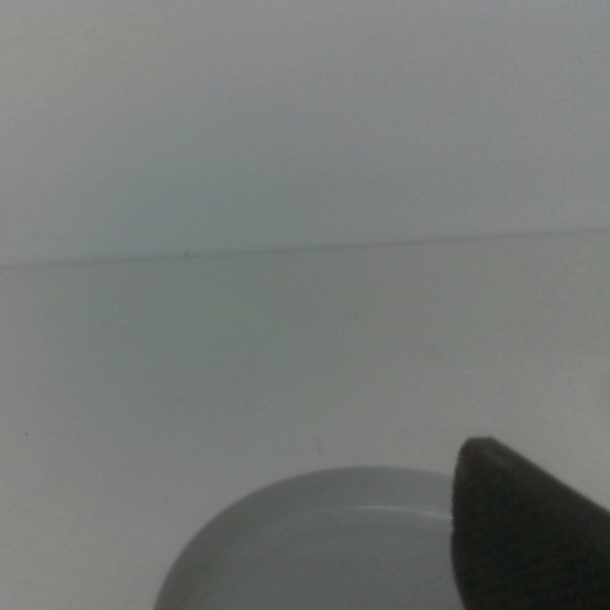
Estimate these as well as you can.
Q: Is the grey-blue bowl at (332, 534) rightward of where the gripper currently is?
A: Yes
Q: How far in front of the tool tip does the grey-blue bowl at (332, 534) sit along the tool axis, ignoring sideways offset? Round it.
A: 19 cm
